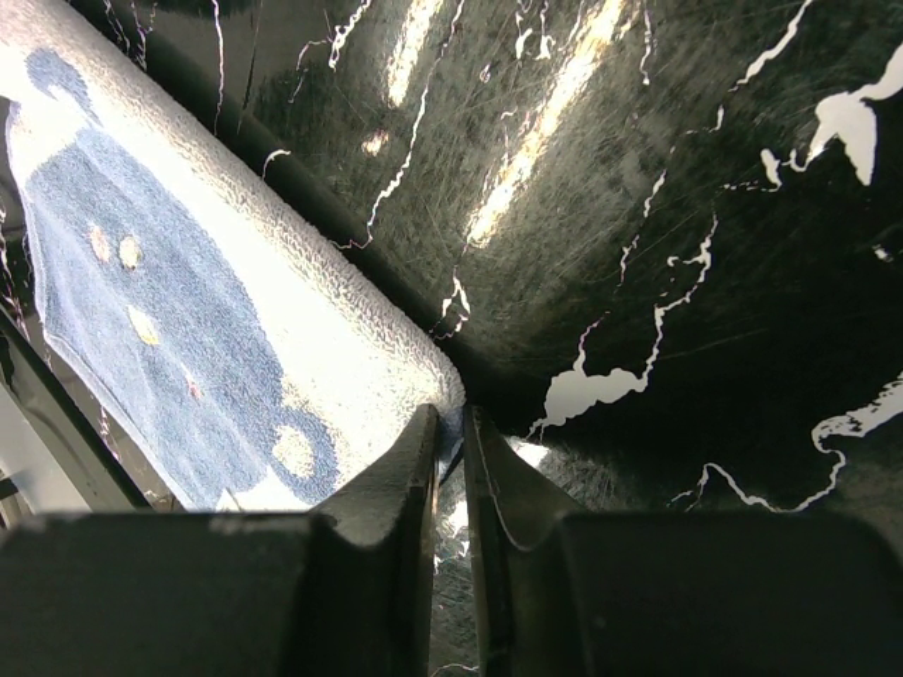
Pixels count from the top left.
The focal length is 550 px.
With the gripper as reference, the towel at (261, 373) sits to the left.
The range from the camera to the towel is 7.8in.
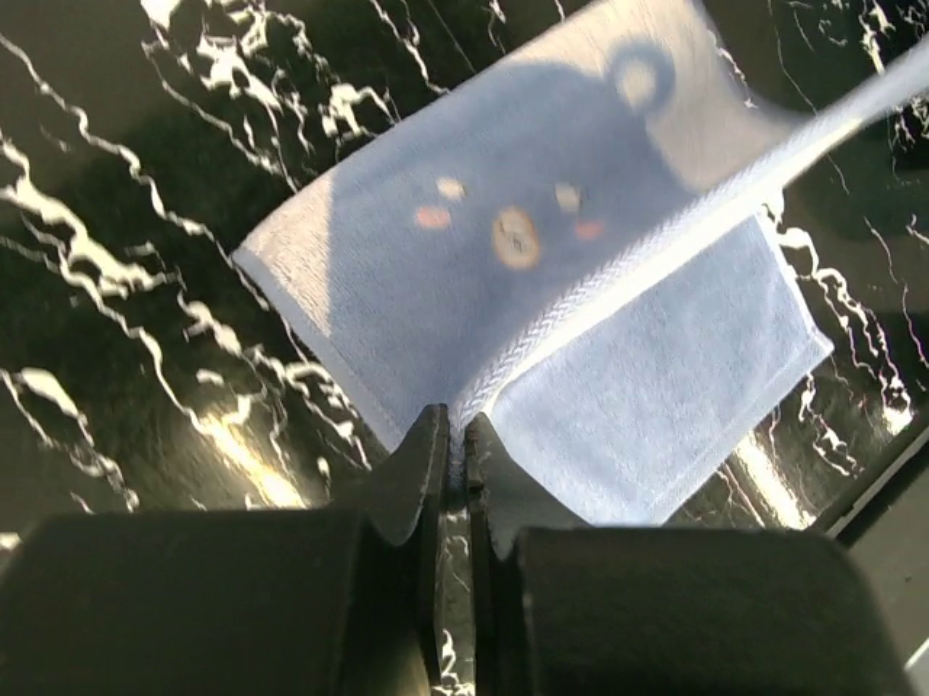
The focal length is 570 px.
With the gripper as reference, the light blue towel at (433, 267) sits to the left.
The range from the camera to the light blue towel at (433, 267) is 10.2in.
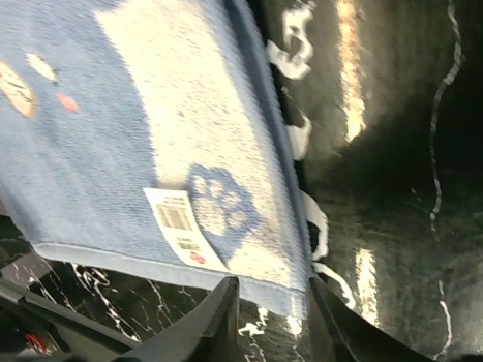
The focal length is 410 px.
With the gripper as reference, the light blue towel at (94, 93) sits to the left.
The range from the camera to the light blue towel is 7.3in.
